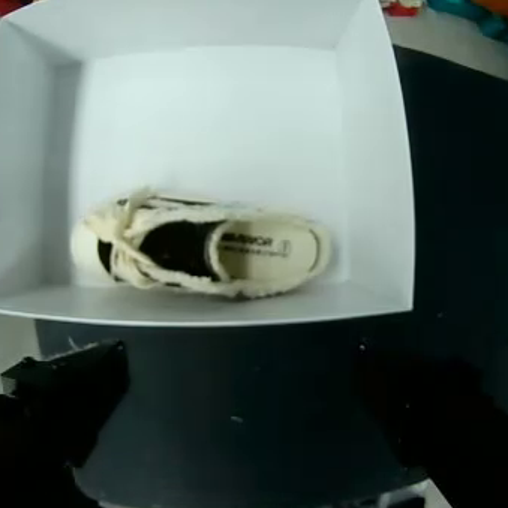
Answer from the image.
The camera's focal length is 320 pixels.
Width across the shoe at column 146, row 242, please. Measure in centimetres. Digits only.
7.5
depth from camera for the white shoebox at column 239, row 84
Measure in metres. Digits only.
0.341
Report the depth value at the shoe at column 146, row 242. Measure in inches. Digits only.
11.1
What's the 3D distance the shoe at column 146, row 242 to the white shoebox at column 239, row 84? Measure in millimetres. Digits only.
210
